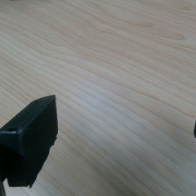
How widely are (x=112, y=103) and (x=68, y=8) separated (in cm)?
17.0

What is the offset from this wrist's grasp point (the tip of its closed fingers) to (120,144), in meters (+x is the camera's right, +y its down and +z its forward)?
(0.002, 0.029, 0.023)

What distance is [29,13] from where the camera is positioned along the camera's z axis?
249 millimetres

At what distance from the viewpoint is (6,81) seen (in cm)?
17.9

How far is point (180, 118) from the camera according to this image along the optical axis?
0.469ft

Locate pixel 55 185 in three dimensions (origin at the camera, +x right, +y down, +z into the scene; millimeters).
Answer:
(-29, 60, 122)

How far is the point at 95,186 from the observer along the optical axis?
0.119 metres

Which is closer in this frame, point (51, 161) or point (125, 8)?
point (51, 161)

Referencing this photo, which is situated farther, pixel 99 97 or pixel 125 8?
pixel 125 8

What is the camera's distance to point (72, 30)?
221mm

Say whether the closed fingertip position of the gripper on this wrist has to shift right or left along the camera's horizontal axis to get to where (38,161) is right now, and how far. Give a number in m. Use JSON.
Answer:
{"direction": "left", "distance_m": 0.041}

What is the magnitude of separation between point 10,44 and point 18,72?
50 mm

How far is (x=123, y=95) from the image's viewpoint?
0.523 ft

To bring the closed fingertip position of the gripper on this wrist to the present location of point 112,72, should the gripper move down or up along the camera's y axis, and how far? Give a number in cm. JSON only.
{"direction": "up", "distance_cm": 3.2}

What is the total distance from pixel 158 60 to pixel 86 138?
4.34 inches

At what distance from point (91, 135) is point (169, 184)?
6.5cm

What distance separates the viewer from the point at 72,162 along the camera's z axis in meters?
0.130

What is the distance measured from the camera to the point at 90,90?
0.545 ft

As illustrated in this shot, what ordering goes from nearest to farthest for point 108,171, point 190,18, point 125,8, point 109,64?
point 108,171 < point 109,64 < point 190,18 < point 125,8

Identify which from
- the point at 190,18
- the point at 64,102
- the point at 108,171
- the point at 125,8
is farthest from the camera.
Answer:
the point at 125,8

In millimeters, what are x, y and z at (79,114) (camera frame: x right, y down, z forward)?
(-15, 14, 152)

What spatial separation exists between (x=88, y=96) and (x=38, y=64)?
0.070 meters

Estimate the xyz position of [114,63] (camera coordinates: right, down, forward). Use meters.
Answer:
(0.018, -0.036, 0.184)

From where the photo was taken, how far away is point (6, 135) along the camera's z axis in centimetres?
6.4

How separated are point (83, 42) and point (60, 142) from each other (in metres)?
0.120

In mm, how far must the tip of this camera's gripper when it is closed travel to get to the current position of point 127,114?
39
